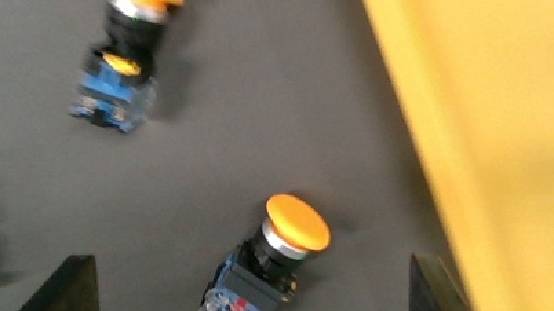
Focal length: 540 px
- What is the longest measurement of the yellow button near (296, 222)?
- 0.039 m.
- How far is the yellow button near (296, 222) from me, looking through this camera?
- 0.280 m.
